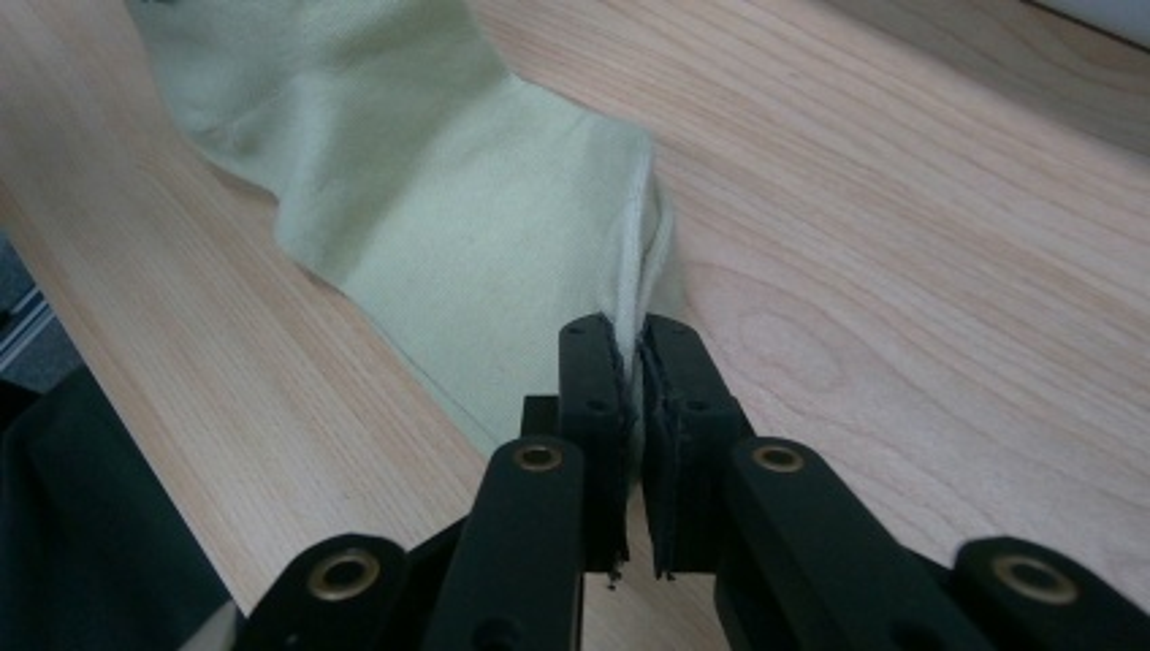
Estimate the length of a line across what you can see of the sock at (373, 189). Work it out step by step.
Physical span ≈ 8.2 cm
Edge pixels: (300, 261), (504, 63)
Span in the image = sqrt((504 - 300)^2 + (261 - 63)^2) = 284 px
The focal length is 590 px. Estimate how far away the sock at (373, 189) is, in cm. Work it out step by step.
Depth = focal length * physical span / span in the image = 590 * 8.2 / 284 = 17.0 cm
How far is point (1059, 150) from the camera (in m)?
0.128
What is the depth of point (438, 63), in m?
0.171
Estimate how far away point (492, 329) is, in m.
0.137
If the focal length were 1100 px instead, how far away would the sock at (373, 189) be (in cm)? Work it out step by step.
Depth = focal length * physical span / span in the image = 1100 * 8.2 / 284 = 31.8 cm
